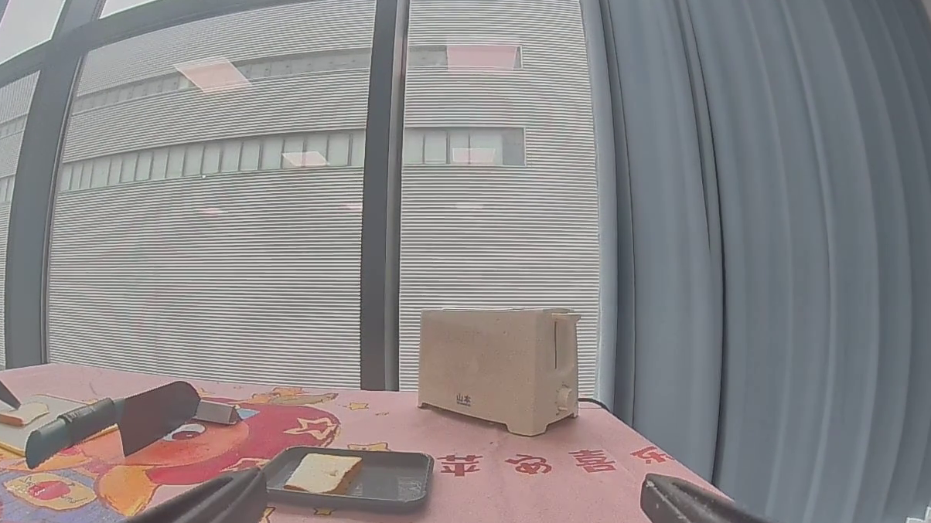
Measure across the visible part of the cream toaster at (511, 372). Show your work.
Physical span ≈ 24.2 cm
Endpoints: (418, 372), (578, 372)
Apparent span = 578 - 418 = 160 px
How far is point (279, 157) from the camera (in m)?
1.123
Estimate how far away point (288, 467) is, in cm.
36.8
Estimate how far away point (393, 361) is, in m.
1.050
